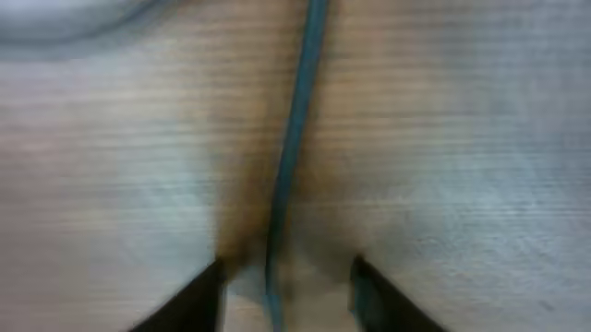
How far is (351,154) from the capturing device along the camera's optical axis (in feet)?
0.251

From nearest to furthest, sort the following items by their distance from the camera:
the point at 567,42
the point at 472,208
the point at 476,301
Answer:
the point at 567,42
the point at 472,208
the point at 476,301

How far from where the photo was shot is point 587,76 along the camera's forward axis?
0.067 meters

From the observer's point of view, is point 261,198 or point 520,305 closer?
point 261,198

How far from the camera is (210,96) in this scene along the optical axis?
0.068 meters

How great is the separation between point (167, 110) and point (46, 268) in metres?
0.073

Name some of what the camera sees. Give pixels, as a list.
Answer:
- cable [297,110]

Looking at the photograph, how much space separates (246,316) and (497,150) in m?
0.098

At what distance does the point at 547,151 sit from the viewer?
77mm

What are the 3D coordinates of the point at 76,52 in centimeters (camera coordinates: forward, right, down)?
(6.3, -4.6, -2.4)

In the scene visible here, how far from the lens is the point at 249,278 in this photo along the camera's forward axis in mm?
100

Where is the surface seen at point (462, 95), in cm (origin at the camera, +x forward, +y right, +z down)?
(6.9, 3.9, -1.6)

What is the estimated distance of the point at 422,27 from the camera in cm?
6.2

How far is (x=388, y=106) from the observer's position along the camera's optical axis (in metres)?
0.070

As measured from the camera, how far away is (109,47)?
0.063 m

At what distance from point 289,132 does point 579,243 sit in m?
0.099

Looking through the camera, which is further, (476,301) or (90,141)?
(476,301)

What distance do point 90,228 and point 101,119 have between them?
37 millimetres
